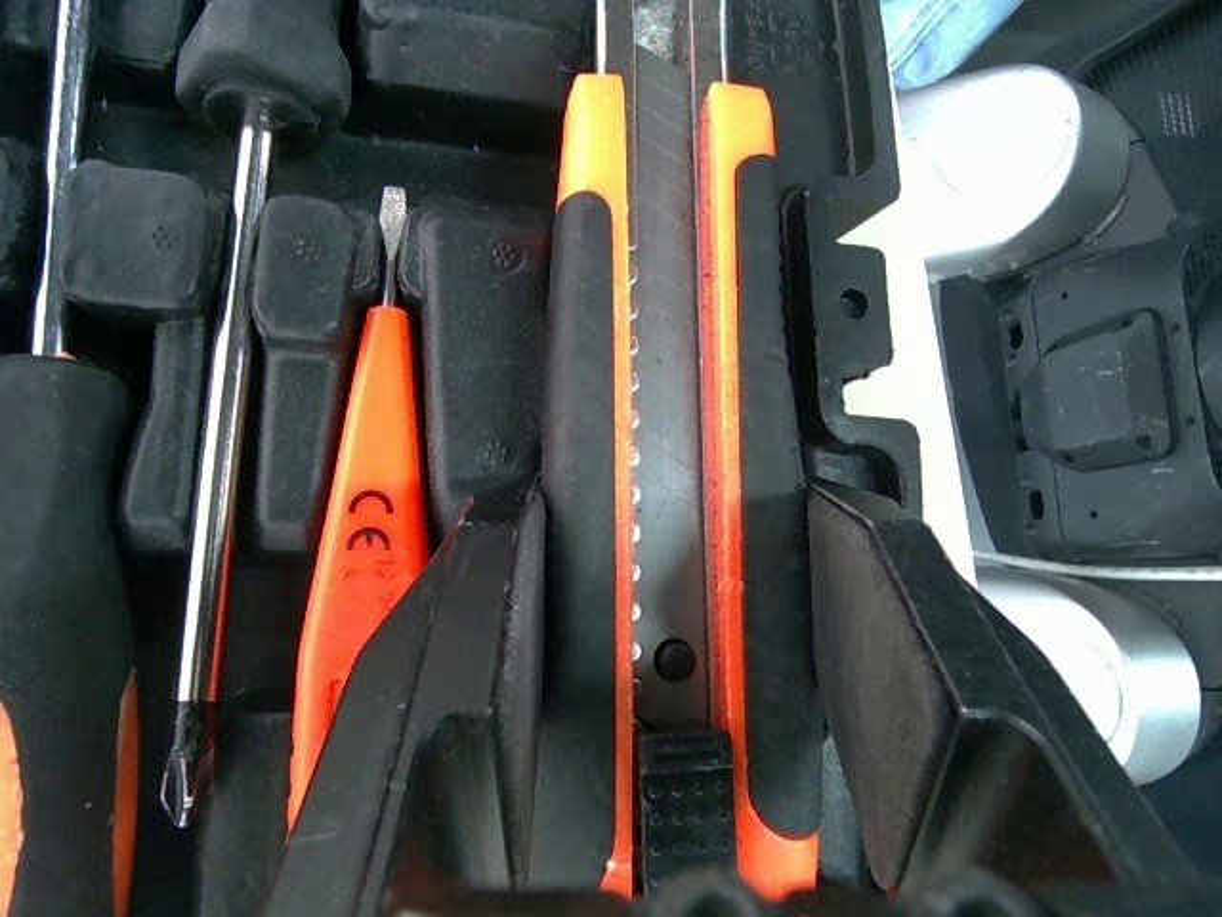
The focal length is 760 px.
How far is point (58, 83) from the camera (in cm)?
10.2
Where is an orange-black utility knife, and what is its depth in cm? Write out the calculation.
Location: (659, 480)
Opposite edges: (545, 444), (799, 450)
Span in pixels = sqrt((799 - 545)^2 + (450 - 444)^2) = 254 px
Physical span: about 3.6 cm
Distance from the camera = focal length * physical span / span in pixels = 760 * 3.6 / 254 = 10.8 cm
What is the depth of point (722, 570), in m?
0.103
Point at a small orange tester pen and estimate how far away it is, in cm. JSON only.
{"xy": [365, 554], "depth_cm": 9.6}
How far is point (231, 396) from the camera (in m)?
0.099
